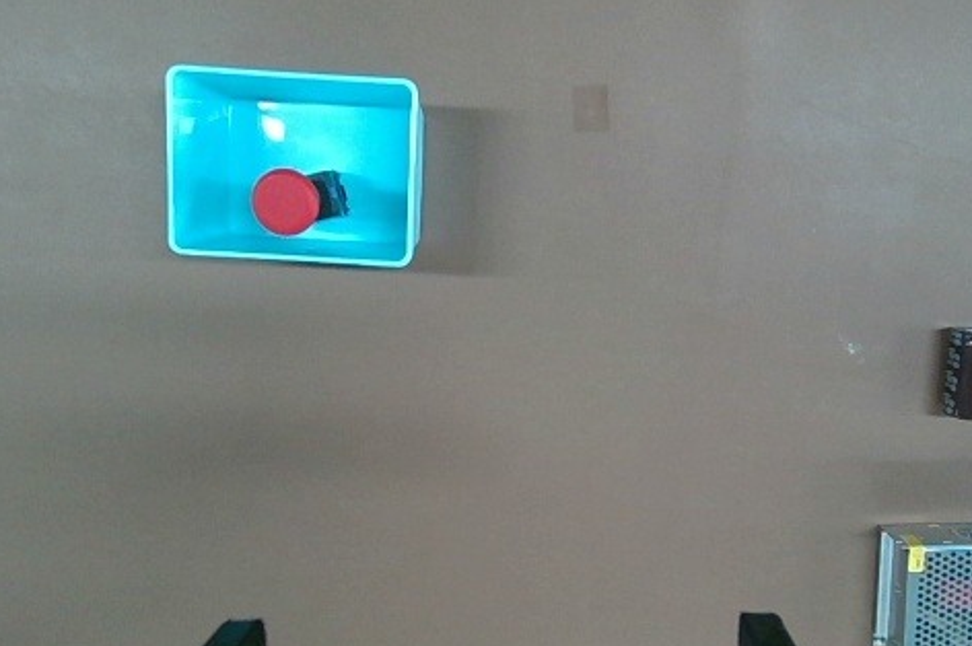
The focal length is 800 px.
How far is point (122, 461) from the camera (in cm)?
56.5
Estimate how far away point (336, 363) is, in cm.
55.7
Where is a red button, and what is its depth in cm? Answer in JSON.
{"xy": [285, 200], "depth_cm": 46.2}
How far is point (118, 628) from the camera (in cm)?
58.6
